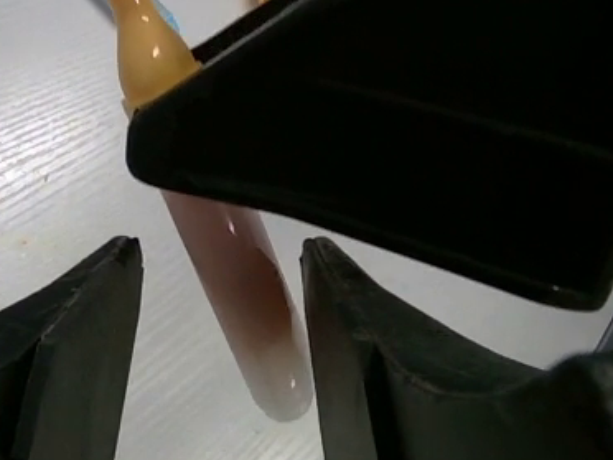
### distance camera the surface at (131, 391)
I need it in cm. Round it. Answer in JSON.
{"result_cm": 26}

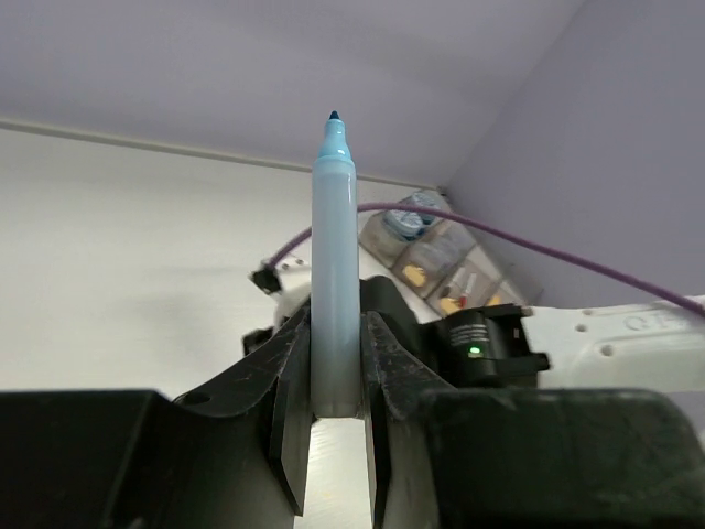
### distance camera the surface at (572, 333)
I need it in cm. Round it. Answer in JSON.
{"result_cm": 29}

